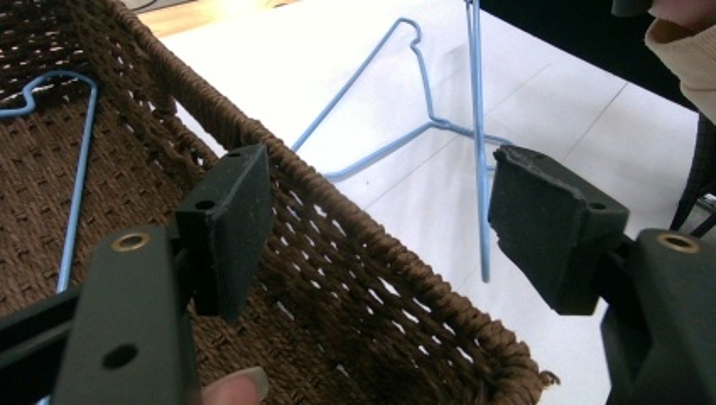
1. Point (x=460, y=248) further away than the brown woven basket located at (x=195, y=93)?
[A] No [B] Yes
[B]
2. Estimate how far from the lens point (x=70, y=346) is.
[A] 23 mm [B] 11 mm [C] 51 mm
[C]
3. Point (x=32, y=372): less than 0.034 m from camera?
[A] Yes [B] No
[B]
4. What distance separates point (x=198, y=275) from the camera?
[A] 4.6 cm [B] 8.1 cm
[B]
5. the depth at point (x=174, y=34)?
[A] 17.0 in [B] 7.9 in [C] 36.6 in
[A]
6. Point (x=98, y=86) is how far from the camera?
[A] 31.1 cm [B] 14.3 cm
[A]
